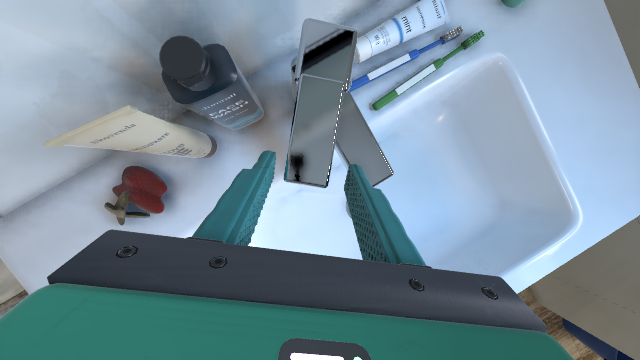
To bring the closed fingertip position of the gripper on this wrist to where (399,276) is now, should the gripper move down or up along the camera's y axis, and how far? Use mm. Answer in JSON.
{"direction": "down", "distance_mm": 38}

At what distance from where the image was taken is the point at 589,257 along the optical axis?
0.920 m

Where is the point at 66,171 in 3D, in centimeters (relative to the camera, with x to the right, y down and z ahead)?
(-30.8, -1.0, 29.7)

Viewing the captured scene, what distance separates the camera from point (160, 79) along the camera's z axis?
0.231 metres

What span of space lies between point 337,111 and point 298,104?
30 mm

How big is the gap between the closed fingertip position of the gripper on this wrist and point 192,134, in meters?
0.133

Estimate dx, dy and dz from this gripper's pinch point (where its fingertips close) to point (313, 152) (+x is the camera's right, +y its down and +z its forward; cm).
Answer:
(0.2, -1.4, -1.8)

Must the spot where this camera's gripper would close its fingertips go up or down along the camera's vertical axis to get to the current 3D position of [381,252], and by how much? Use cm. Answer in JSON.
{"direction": "down", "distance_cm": 4.0}

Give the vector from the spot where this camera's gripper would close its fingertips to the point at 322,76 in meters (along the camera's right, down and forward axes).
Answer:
(0.009, -0.071, -0.021)

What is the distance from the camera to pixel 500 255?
40.9cm

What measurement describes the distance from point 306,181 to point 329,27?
11.8cm

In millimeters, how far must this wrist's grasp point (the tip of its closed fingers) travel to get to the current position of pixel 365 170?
69

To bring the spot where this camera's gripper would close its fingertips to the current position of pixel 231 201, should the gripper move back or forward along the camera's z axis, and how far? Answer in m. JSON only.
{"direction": "back", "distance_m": 0.090}

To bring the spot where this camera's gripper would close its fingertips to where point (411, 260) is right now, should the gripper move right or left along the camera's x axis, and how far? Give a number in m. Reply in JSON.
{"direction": "right", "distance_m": 0.045}

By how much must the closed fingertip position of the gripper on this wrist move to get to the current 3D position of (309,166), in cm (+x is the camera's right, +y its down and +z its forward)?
(-0.1, -0.3, -1.8)

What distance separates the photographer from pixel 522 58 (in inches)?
14.19

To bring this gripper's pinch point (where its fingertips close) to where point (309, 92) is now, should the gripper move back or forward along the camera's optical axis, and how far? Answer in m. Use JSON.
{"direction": "back", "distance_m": 0.022}

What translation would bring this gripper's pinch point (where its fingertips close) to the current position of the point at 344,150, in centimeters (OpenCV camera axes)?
(3.2, -2.2, 3.9)

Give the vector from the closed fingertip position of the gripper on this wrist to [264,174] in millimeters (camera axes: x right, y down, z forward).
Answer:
(-28, 4, -53)
